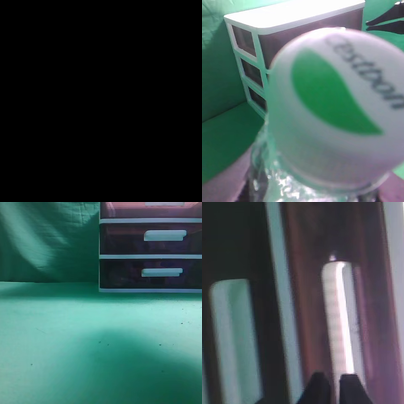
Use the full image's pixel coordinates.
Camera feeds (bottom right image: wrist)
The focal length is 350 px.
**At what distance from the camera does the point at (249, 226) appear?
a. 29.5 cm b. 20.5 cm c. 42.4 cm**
a

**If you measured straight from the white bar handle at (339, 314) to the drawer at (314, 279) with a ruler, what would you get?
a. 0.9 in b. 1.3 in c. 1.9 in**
c

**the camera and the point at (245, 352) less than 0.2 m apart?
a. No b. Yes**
a

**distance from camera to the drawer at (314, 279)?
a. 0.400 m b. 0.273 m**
b

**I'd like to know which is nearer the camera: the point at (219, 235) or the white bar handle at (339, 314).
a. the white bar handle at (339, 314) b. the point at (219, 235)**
a

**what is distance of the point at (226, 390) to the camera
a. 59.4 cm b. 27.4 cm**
b

